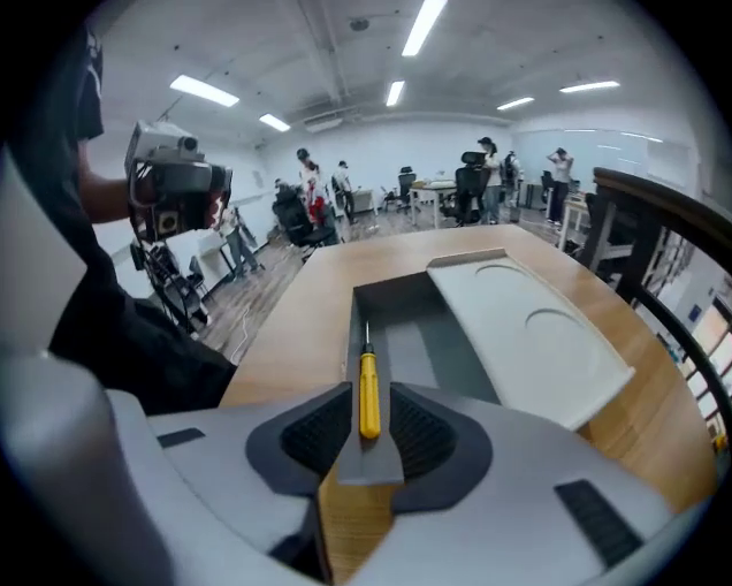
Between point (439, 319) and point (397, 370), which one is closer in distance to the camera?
point (397, 370)

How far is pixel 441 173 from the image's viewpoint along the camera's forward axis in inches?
161.77

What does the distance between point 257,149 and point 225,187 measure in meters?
6.394

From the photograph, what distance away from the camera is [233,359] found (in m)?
1.273

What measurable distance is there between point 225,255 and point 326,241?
1986 millimetres

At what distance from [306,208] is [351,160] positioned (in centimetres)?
321.9

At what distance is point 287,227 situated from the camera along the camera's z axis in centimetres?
231.6

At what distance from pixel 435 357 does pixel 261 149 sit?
662.6 cm

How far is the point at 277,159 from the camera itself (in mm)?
4159

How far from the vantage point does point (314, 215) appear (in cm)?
227.2

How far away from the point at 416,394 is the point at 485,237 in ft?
1.948

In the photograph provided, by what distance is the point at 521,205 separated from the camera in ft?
11.720

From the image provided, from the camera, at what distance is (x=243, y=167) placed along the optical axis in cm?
339.7

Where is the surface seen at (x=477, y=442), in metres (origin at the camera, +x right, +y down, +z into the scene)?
(0.038, 0.051, 0.042)

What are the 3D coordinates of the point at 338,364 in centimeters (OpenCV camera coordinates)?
(-3.8, 10.0, 23.1)

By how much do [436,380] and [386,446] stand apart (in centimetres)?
9.1

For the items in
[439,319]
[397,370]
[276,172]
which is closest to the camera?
[397,370]

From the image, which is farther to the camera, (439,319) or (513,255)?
(513,255)

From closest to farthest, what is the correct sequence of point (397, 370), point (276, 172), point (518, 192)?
point (397, 370) → point (518, 192) → point (276, 172)

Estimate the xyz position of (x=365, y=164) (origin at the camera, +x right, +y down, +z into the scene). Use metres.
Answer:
(-0.027, -3.583, 4.223)

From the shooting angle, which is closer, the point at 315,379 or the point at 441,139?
the point at 315,379

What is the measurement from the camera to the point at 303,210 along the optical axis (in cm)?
223.5

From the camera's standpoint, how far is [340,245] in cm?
63.6
